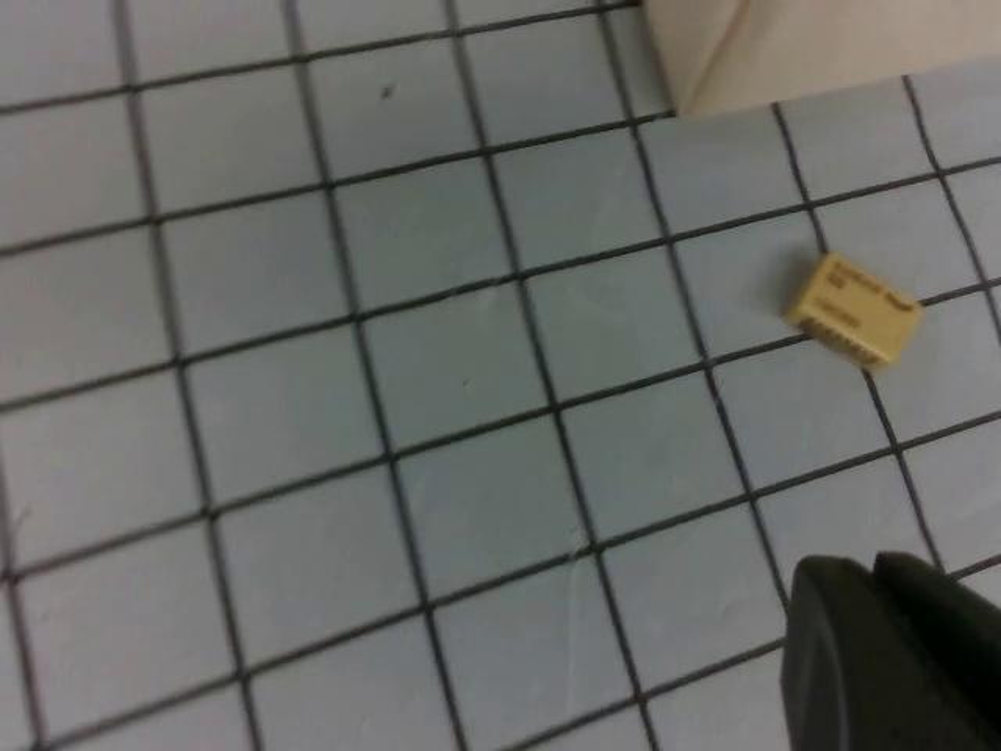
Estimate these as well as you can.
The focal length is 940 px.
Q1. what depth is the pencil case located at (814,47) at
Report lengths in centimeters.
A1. 29.3 cm, roughly.

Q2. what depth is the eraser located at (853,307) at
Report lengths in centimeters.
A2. 31.1 cm, roughly.

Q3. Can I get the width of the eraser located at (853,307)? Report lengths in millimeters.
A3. Roughly 38 mm.

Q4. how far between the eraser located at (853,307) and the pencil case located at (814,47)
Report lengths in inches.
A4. approx 3.3 in

